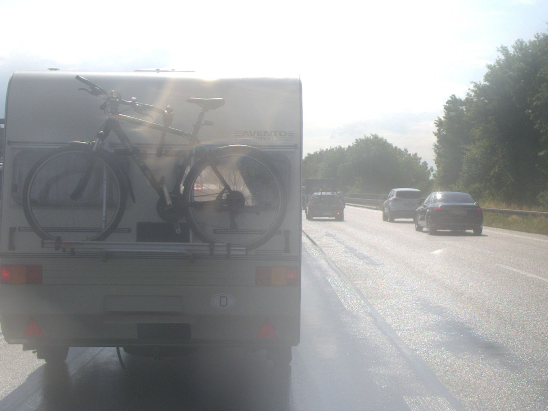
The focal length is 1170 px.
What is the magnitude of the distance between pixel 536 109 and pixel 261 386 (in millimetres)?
57549

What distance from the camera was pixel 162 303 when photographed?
8.08 meters

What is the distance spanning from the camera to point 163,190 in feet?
26.0

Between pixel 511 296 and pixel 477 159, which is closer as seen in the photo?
pixel 511 296

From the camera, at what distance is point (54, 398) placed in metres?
8.16

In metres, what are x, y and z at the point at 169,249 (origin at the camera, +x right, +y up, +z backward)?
(-0.71, -0.30, -7.93)

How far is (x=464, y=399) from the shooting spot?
8431mm

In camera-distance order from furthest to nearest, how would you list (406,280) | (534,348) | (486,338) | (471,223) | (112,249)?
(471,223) → (406,280) → (486,338) → (534,348) → (112,249)

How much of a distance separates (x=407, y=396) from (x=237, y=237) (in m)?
1.85

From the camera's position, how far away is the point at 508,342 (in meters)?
11.8

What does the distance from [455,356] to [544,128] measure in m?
53.3

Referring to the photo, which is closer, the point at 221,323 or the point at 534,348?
the point at 221,323

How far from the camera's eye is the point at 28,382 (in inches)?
318

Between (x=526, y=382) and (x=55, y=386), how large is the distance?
372 cm

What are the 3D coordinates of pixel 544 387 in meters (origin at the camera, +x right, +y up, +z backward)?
(2.12, -1.42, -9.21)

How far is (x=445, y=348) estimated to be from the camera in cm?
1122

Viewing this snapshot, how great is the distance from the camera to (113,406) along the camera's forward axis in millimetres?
8150

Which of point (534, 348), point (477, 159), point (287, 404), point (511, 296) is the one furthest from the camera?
point (477, 159)

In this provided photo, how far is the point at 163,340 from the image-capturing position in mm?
8164

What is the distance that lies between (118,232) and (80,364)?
3.45 feet

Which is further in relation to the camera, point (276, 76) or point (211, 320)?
point (276, 76)

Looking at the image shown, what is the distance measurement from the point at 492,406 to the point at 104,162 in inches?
125

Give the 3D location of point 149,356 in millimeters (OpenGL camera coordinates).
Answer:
(-888, -1073, -8393)
